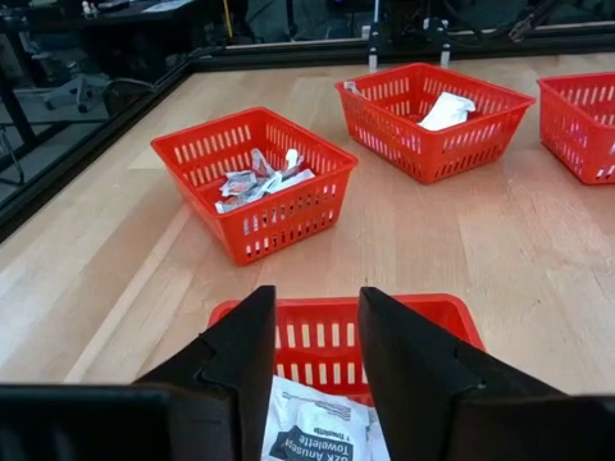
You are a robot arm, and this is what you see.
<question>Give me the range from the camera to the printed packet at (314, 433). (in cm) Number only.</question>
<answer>17.7</answer>
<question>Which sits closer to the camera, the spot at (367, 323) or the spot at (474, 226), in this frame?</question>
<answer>spot at (367, 323)</answer>
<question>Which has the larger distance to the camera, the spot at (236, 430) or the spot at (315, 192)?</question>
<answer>spot at (315, 192)</answer>
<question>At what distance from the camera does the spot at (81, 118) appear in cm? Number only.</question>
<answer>287.5</answer>
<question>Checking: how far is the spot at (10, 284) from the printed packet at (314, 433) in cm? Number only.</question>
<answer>27.4</answer>
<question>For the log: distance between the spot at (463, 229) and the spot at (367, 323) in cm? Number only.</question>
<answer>25.4</answer>
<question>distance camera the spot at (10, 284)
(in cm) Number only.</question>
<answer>30.8</answer>
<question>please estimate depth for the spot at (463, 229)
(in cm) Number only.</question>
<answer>32.6</answer>
